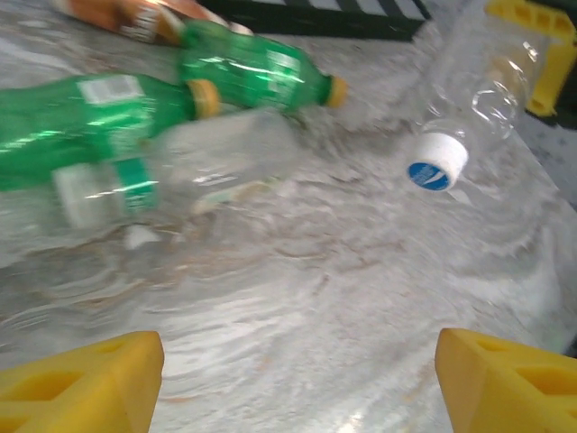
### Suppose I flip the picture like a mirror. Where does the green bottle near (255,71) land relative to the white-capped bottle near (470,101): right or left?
right

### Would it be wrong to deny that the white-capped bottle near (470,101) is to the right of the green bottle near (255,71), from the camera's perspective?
yes

